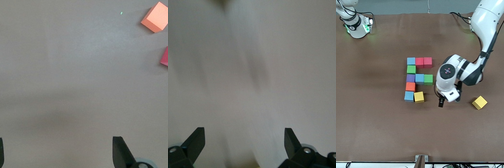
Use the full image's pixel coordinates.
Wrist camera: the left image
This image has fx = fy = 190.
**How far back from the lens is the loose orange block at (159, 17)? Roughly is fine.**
around 22in

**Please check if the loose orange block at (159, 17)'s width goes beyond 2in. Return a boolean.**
true

